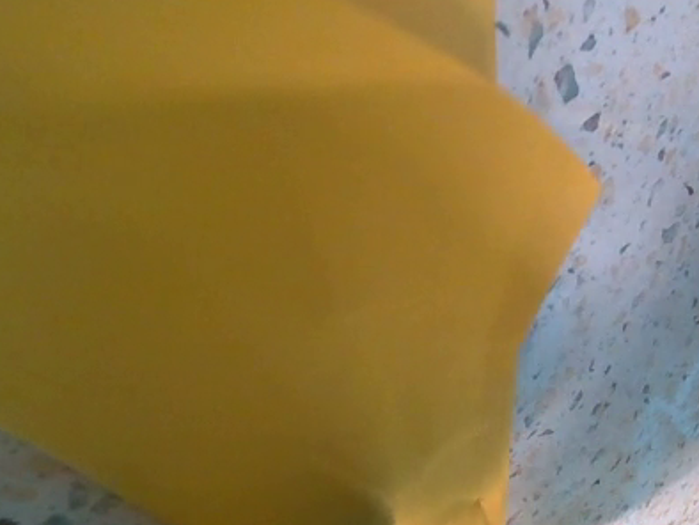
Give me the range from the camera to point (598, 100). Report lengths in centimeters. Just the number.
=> 8.1
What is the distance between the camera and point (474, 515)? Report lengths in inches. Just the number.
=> 3.8
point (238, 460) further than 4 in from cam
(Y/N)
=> N
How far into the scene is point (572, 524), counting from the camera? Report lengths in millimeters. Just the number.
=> 126
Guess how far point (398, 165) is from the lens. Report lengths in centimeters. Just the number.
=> 6.7
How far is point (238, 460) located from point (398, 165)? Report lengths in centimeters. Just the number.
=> 3.3
